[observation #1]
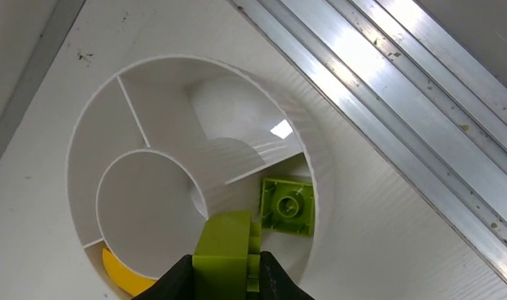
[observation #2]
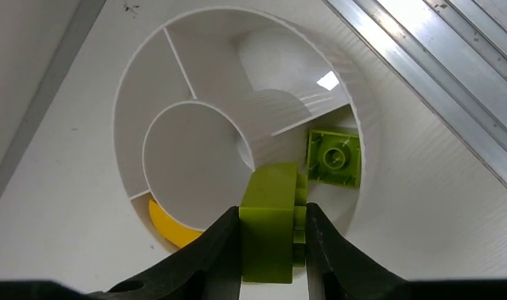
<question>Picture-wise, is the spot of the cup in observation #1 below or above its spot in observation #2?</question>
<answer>Below.</answer>
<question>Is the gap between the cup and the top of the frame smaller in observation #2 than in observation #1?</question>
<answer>Yes.</answer>
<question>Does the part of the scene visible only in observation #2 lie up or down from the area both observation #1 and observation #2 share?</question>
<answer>Down.</answer>
